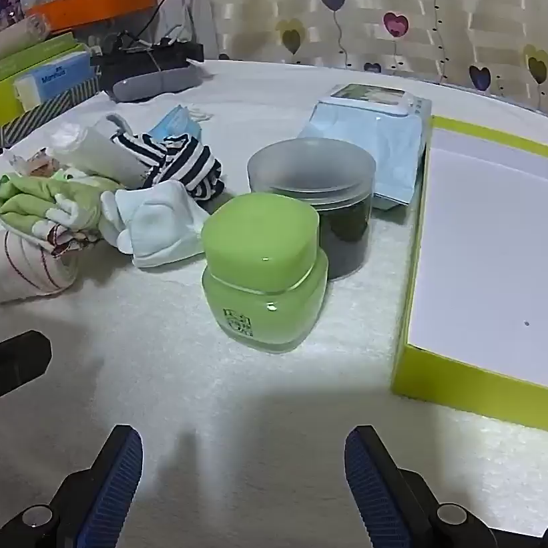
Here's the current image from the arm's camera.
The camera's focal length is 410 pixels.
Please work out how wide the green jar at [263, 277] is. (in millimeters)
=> Maybe 56 mm.
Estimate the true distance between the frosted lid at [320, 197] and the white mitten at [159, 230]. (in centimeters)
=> 8.6 cm or so.
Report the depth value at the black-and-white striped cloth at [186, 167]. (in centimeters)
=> Looks like 23.3 cm.
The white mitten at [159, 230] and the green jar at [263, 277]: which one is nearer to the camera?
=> That's the green jar.
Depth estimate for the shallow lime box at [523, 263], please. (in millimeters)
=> Depth: 218 mm.
